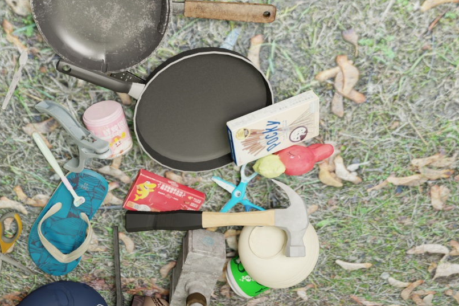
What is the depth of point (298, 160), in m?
0.858
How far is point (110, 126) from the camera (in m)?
0.837
